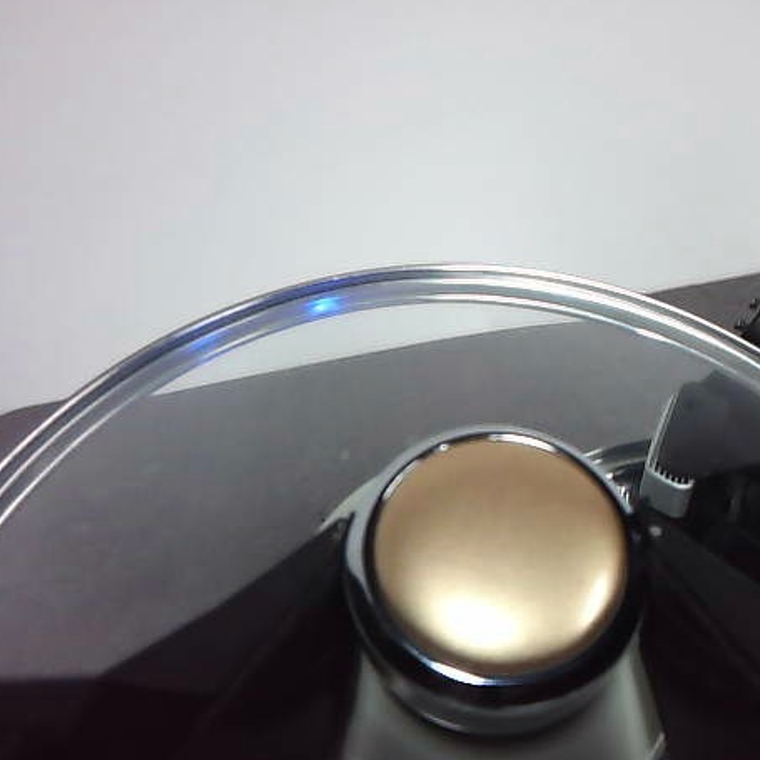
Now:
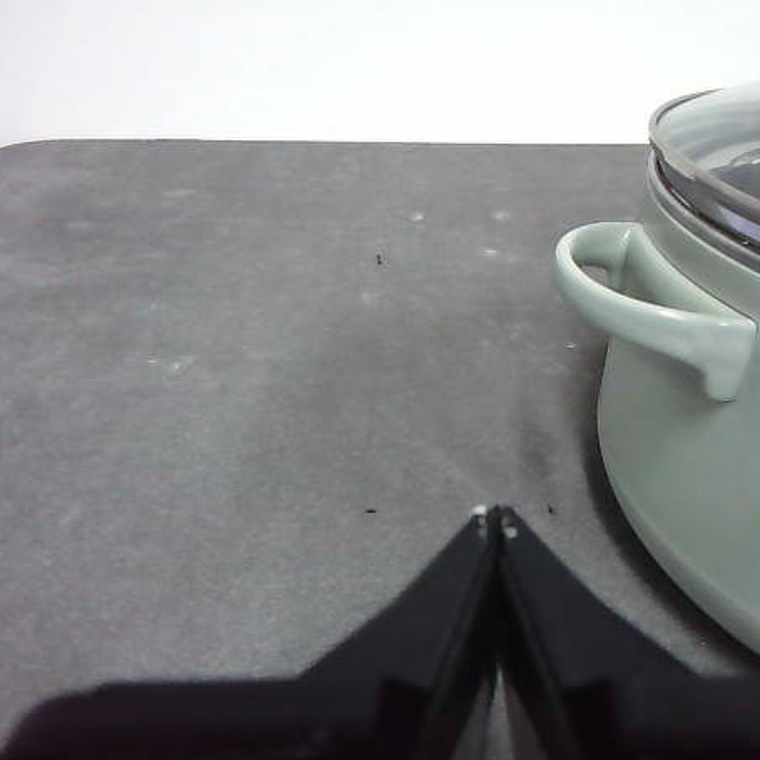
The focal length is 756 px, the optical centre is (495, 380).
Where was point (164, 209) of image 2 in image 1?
[144, 497]
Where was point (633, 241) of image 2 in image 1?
hidden
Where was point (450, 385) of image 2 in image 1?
hidden
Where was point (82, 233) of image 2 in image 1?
[85, 540]
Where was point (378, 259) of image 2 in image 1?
hidden
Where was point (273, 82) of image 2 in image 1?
hidden
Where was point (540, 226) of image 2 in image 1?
hidden
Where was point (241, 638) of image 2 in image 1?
out of view
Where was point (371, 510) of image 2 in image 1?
out of view
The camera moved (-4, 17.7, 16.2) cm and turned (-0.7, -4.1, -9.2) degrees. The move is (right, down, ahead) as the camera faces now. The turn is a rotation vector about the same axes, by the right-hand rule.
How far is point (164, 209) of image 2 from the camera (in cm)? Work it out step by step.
Same point in image 1: (144, 497)
Lens distortion: small
Corrected for the turn = (144, 497) rotated by (0.7, 4.1, 9.2) degrees = (195, 433)
Disparity in y = 433 - 209 = 224 px
Pixels from centre = 433 - 380 = 53 px
Depth = (focal length × move down - pixels from centre × move ahead) / disparity = (756 × 17.7 - 53 × 16.2) / 224 = (13381.2 - 858.6) / 224 = 12522.6 / 224 = 55.9 cm
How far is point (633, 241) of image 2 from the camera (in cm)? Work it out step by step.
Same point in image 1: hidden, so can't triangulate
Depth by eye ≈ 24.8 cm
